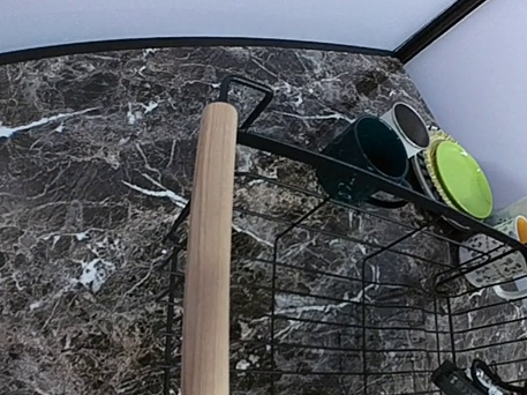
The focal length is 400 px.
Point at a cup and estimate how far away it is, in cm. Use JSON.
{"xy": [404, 119], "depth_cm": 52.9}
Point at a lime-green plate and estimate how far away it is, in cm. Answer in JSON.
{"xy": [462, 179], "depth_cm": 63.9}
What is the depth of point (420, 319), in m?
0.516
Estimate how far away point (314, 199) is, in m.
0.480
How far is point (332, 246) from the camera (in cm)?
47.0
